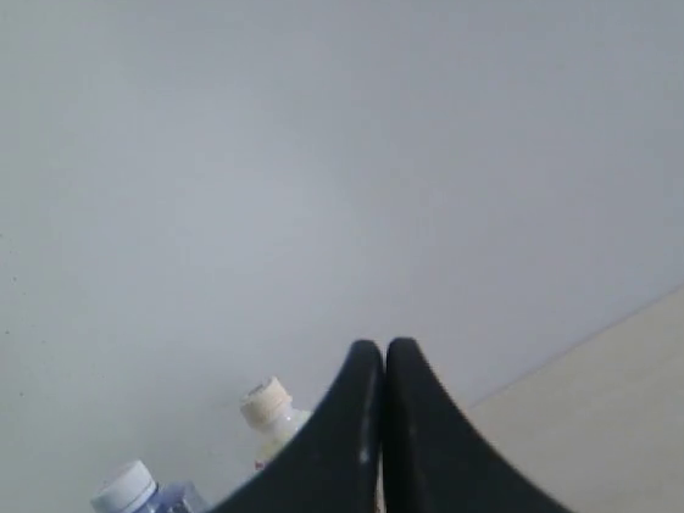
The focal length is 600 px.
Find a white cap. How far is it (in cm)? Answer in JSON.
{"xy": [123, 492], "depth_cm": 33.1}
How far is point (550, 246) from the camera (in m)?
0.66
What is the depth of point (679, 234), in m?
0.66
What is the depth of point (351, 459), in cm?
7.6
